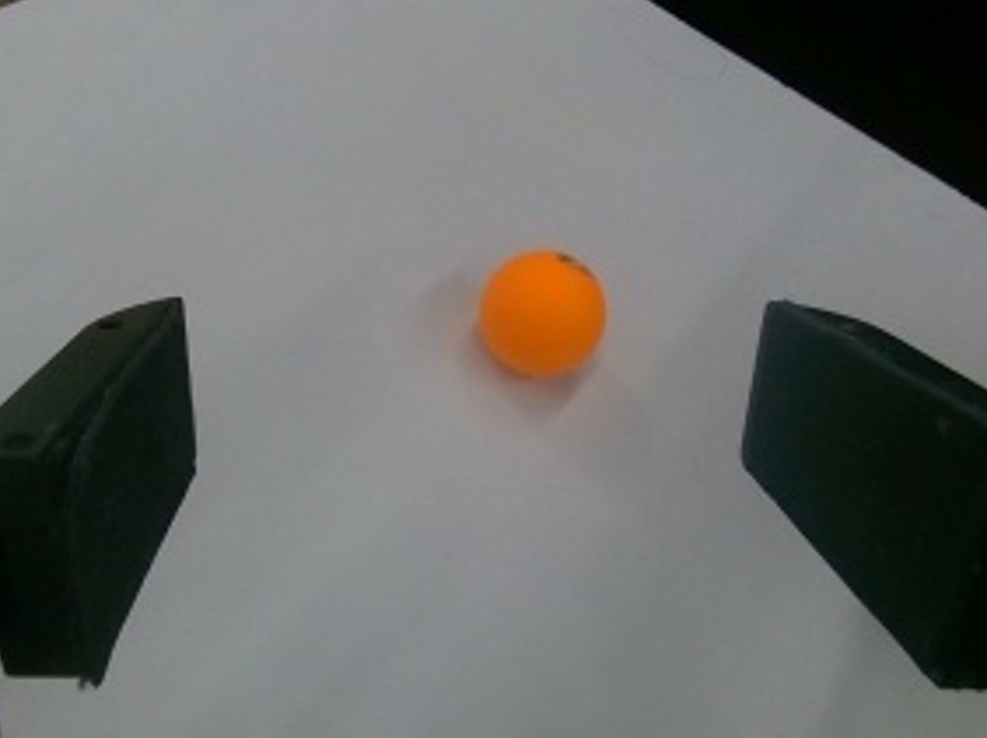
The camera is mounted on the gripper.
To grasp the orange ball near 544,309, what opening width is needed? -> 3.8 cm, roughly.
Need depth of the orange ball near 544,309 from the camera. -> 23.2 cm, roughly.
